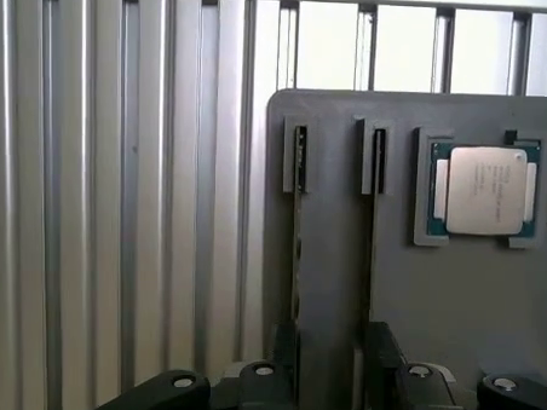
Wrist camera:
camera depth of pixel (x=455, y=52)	23.7cm
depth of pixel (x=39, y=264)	25.5cm
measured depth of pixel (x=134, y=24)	24.4cm
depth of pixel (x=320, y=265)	24.3cm
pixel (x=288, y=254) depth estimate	24.8cm
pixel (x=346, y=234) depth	24.1cm
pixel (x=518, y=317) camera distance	24.3cm
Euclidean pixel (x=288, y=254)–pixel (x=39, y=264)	13.2cm
